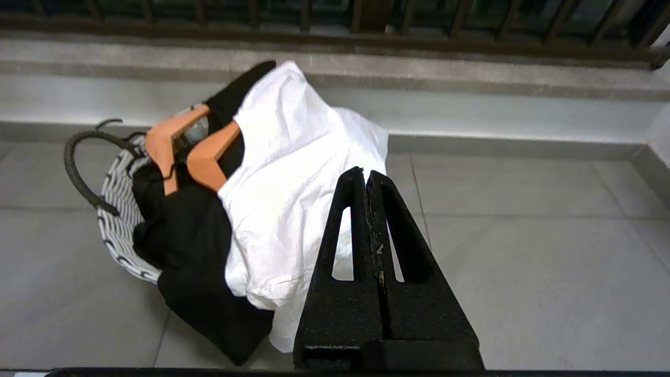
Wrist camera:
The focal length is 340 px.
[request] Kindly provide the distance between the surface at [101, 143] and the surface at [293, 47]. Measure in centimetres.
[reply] 64.7 centimetres.
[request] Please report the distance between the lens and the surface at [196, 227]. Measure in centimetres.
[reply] 47.3 centimetres.
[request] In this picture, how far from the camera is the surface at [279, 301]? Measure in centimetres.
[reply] 38.5 centimetres.
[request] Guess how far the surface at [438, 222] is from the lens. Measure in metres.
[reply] 0.898 metres.
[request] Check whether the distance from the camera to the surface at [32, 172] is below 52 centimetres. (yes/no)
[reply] No.
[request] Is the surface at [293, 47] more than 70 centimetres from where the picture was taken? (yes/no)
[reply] Yes.
